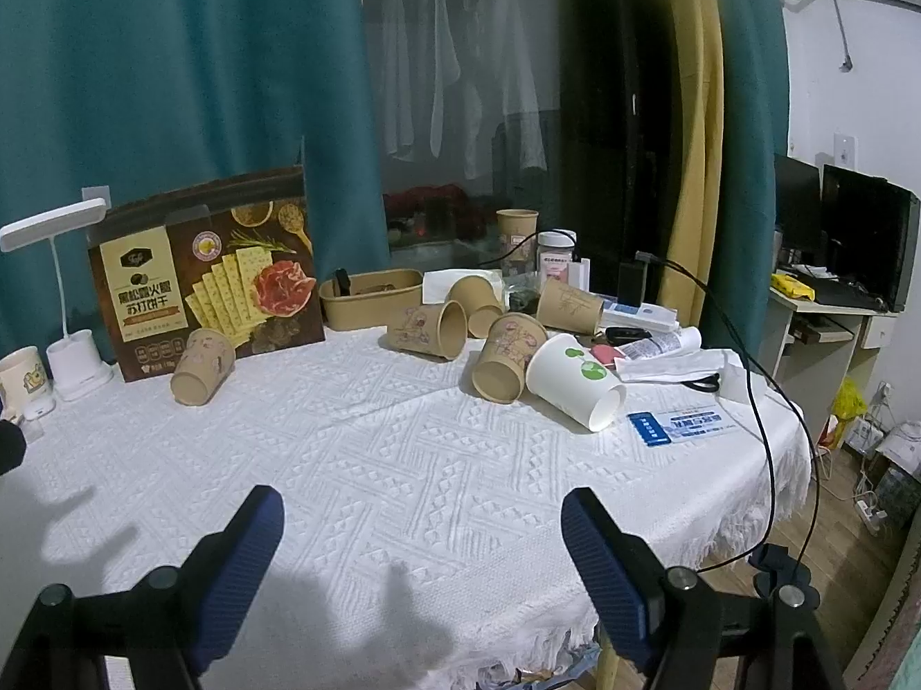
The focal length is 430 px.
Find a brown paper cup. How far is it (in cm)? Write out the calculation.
Location: (515, 335)
Opposite edges: (484, 346), (527, 366)
Span in pixels = sqrt((527 - 484)^2 + (366 - 346)^2) = 47 px
Physical span ≈ 4.9 cm
Distance = focal length * physical span / span in pixels = 430 * 4.9 / 47 = 44.8 cm
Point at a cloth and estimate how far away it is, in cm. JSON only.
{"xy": [422, 566], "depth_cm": 27.0}
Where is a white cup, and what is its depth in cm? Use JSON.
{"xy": [565, 376], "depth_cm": 37.6}
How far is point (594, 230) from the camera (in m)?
1.140
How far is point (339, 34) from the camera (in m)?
0.456
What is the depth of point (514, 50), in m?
1.119
